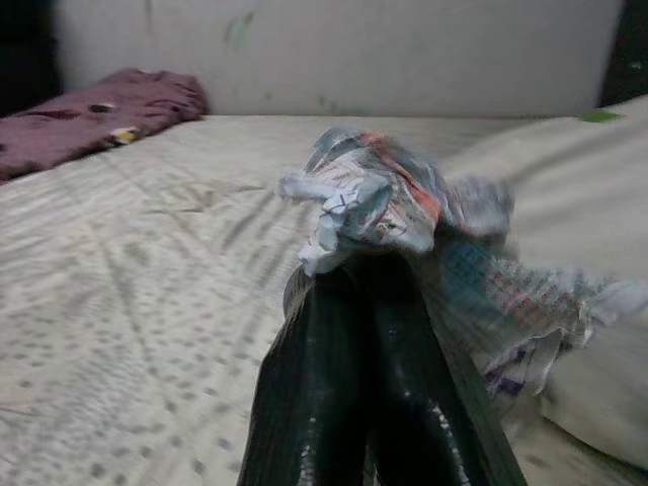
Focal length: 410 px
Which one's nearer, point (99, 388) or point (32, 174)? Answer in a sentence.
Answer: Point (99, 388) is in front.
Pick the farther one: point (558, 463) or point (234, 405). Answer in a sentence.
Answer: It would be point (234, 405).
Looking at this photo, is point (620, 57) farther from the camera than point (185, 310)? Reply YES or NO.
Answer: YES
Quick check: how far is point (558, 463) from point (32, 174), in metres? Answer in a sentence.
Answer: That's roughly 0.892 meters.
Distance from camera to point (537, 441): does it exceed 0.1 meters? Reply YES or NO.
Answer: YES
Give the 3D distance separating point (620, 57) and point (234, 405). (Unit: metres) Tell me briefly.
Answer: About 1.316 meters apart.
